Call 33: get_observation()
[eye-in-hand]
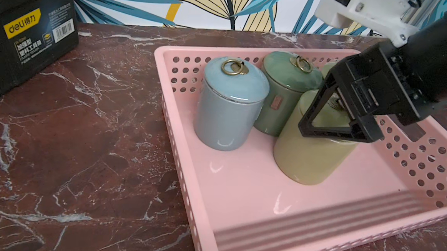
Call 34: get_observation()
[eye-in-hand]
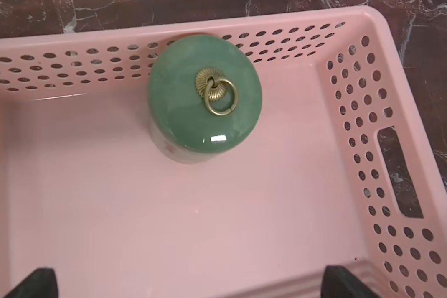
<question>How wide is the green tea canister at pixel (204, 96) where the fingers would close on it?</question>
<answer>3.0 inches</answer>
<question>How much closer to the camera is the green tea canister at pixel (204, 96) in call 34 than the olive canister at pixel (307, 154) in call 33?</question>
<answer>4.9 inches</answer>
